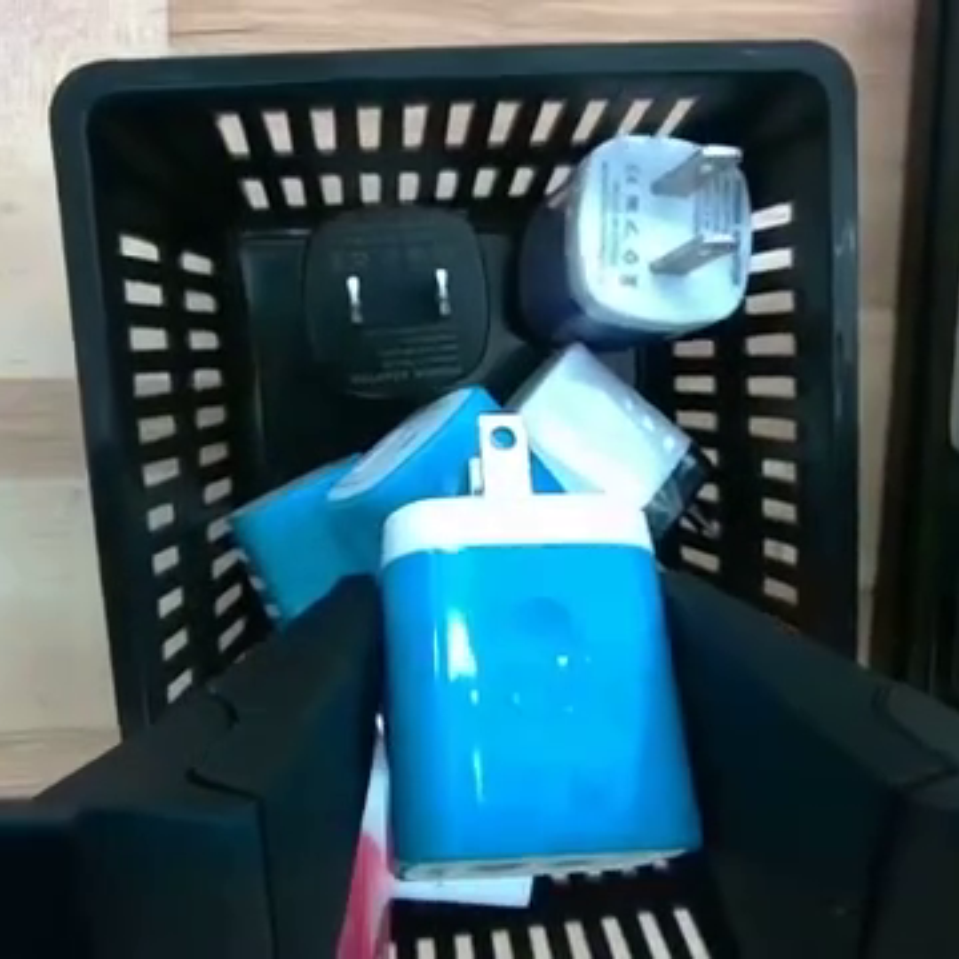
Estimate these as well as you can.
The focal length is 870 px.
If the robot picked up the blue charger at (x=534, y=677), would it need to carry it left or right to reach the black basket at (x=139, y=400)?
Left.

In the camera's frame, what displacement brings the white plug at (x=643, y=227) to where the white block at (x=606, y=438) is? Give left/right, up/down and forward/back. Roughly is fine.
Left by 4mm, down by 33mm and forward by 12mm.

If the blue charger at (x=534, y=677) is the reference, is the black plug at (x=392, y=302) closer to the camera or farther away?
Farther.

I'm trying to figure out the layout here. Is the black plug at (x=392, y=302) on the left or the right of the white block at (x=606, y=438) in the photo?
Left.

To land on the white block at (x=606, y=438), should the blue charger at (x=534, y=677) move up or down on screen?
Up.

